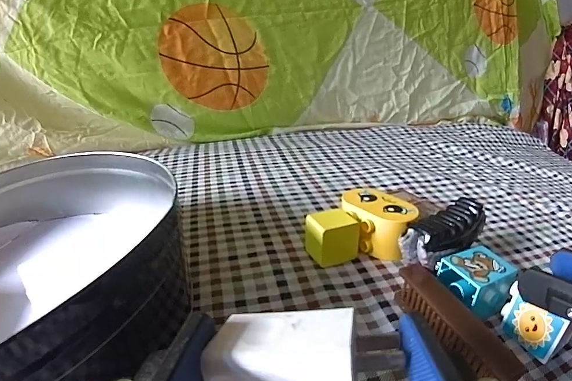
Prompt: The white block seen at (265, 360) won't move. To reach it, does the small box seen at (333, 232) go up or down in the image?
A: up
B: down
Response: B

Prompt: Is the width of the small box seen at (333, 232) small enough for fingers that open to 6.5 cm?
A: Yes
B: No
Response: A

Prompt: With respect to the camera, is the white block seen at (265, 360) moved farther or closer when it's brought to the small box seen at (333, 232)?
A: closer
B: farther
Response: B

